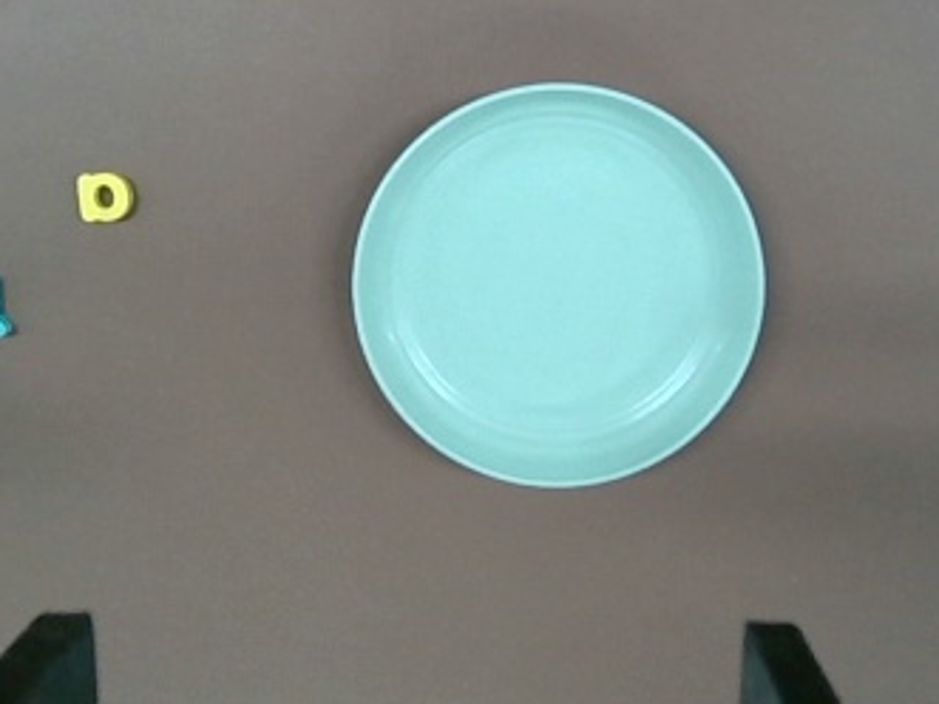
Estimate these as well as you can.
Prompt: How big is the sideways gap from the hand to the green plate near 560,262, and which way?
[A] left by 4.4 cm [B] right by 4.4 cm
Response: [B] right by 4.4 cm

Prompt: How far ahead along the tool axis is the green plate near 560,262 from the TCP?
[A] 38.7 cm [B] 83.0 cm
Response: [A] 38.7 cm

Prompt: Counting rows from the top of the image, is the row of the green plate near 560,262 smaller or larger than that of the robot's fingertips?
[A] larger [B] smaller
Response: [B] smaller

